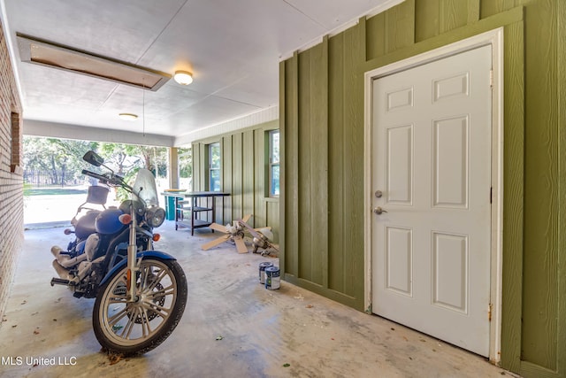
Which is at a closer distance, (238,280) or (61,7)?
(61,7)

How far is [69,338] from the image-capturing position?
6.42ft

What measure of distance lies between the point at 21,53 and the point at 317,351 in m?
4.39

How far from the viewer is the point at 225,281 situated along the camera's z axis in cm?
316

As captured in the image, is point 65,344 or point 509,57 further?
point 65,344

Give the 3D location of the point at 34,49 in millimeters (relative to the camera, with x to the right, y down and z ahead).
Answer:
(-2811, -1584, 2873)

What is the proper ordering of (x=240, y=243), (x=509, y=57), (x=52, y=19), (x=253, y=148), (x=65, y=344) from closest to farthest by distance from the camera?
(x=509, y=57), (x=65, y=344), (x=52, y=19), (x=240, y=243), (x=253, y=148)

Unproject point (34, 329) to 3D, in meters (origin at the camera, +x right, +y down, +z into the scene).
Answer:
(-2.03, 1.15, 2.08)

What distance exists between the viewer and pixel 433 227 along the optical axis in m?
1.96

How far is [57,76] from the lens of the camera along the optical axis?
3617mm

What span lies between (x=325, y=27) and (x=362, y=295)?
2.63 m

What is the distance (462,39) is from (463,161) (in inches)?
33.5

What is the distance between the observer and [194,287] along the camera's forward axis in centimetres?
296

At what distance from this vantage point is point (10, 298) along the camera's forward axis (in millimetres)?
2617

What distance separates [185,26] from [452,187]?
9.00ft

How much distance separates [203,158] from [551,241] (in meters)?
7.03

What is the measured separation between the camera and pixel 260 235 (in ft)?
15.0

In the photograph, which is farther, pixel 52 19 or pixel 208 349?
pixel 52 19

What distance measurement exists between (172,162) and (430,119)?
806 cm

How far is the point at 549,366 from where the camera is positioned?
149 cm

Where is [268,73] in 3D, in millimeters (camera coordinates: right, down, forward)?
(-207, -1631, 3596)

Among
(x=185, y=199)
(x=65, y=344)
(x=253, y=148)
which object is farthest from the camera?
(x=185, y=199)
